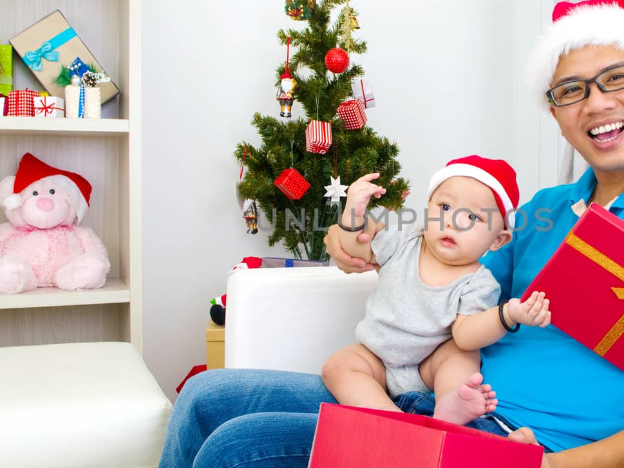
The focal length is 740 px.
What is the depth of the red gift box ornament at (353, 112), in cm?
260.0
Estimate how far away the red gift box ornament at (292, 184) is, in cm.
252.7
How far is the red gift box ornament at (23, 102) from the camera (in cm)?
239.1
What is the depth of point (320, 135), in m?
2.537
